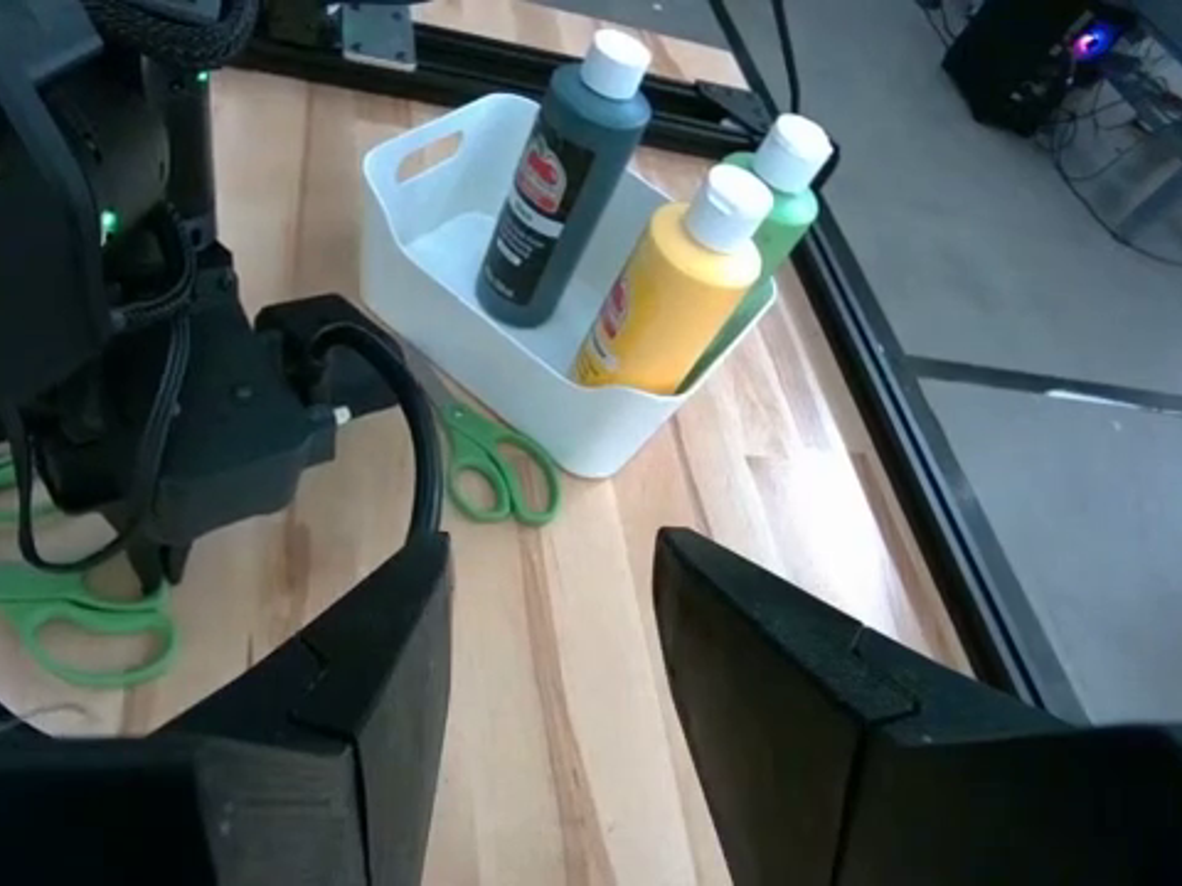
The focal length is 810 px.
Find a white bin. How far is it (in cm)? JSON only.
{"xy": [592, 427], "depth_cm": 38.0}
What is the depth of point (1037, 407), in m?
2.14
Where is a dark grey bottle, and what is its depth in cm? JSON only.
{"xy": [592, 119], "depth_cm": 35.7}
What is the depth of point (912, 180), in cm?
267.4
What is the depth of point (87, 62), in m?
0.16
